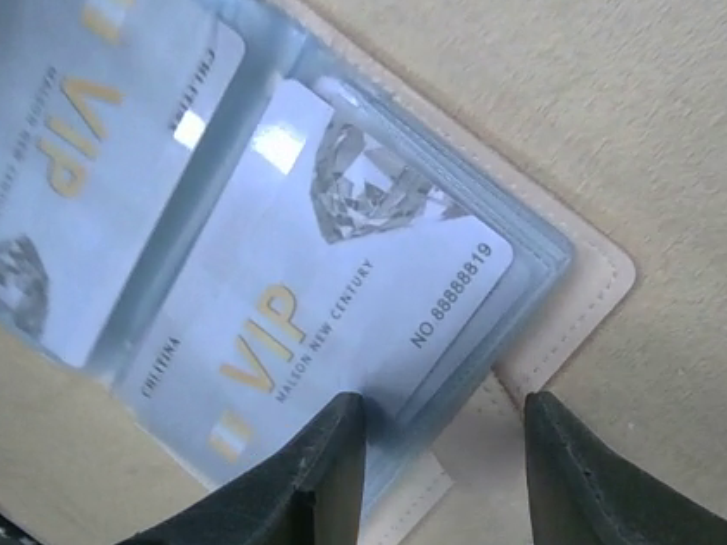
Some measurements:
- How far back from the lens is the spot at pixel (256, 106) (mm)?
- 151 millimeters
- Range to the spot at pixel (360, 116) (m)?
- 0.146 meters
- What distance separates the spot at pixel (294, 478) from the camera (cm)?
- 9.7 centimeters
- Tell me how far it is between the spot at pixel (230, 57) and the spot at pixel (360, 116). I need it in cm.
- 2.7 centimeters
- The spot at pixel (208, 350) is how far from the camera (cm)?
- 17.2 centimeters
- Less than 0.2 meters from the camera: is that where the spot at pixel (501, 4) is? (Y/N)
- Y
